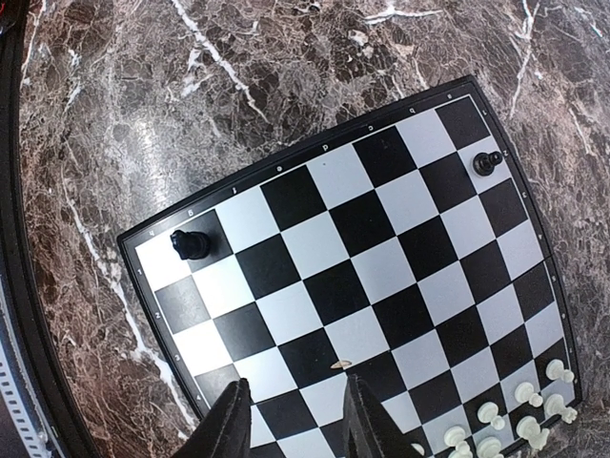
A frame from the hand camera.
### Relative to the gripper, how far over to the left or right is the black chessman at pixel (192, 245), in inches?
left 2.4 inches

### gripper pushed 2.3 inches where it points... still short of the pawn at pixel (556, 405)? Answer yes or no.
no

### 9 inches forward along the gripper axis — would that still leave it short of the black chessman at pixel (192, 245)? Answer yes or no.
no

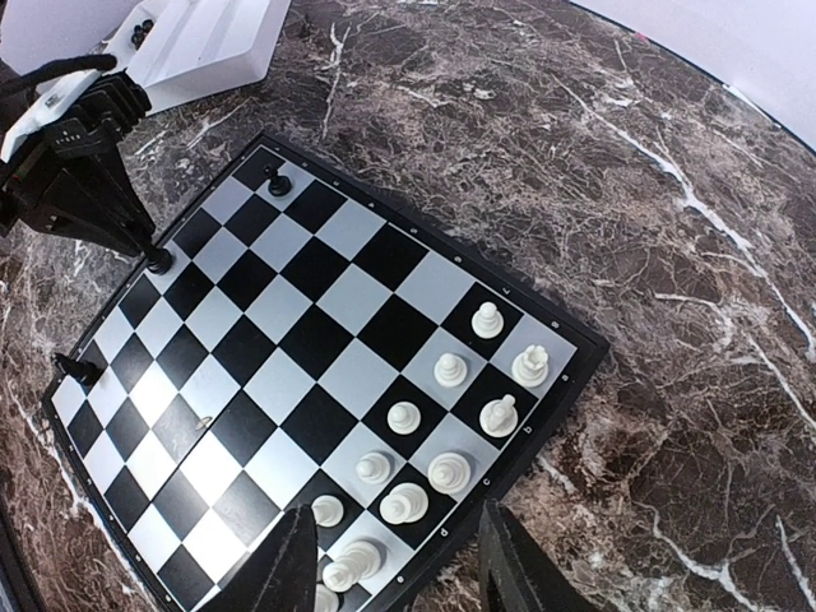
### Relative to the gripper, how far over to the left or right is the black chessman at pixel (83, 372), in inches?
left 8.6 inches

### gripper pushed 9 inches where it points... still short of the pawn at pixel (451, 369)? Answer yes or no.
no

### 8 inches forward along the gripper axis — would that still leave it short of the board at pixel (304, 313)? Answer yes or no.
no

